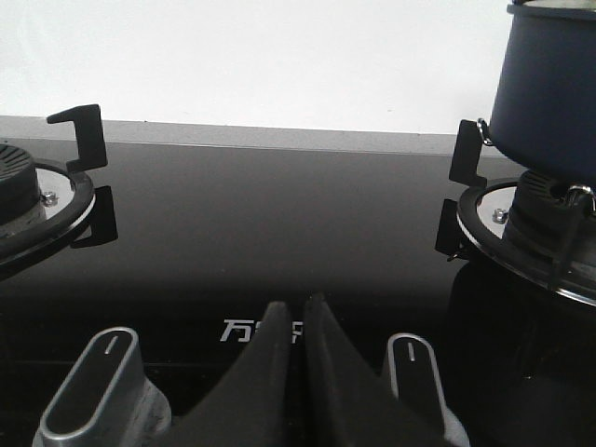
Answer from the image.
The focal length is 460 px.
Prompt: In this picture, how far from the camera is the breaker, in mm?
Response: no breaker in this image

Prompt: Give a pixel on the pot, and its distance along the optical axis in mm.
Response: (549, 93), 243 millimeters

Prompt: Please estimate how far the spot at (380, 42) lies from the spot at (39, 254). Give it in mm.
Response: 400

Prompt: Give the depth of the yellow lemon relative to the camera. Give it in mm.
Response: no yellow lemon in view

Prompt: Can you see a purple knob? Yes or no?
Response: no

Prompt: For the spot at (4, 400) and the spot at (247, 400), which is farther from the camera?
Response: spot at (4, 400)

